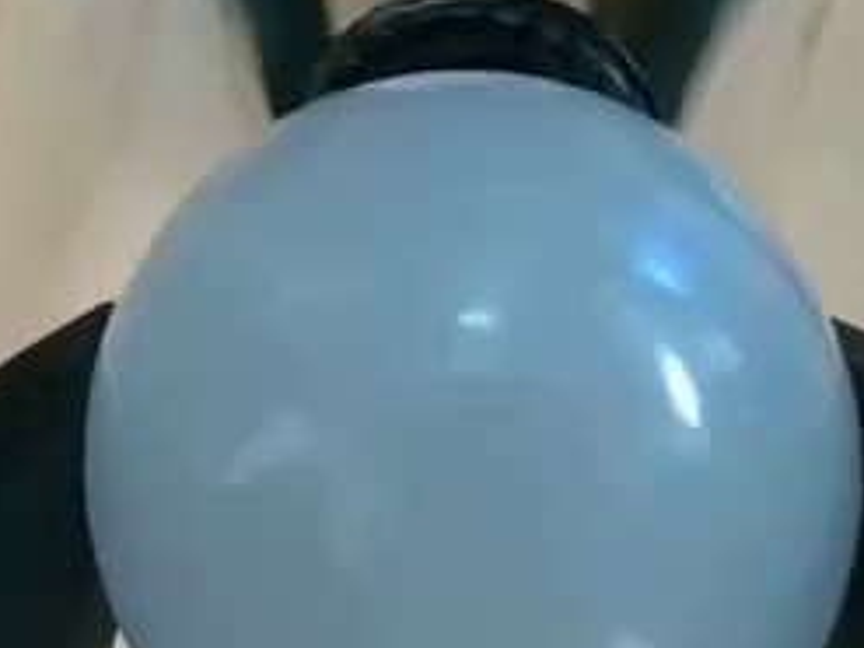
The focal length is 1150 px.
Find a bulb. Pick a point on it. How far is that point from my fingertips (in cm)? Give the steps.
Where the fingertips would meet: pixel (480, 355), depth ≈ 10.9 cm
Bulb: pixel (480, 481), depth ≈ 7.9 cm
Forward = object depth - fingertip depth = 7.9 - 10.9 = -3.0 cm
Right of the fingertips ≈ -0.3 cm
Down from the fingertips ≈ 0.4 cm
Distance = √(forward² + right² + down²) = √((-3.0)² + (-0.3)² + 0.4²) = 3.0 cm
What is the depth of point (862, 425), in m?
0.084
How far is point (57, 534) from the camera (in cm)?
8.1
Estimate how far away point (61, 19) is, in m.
0.389
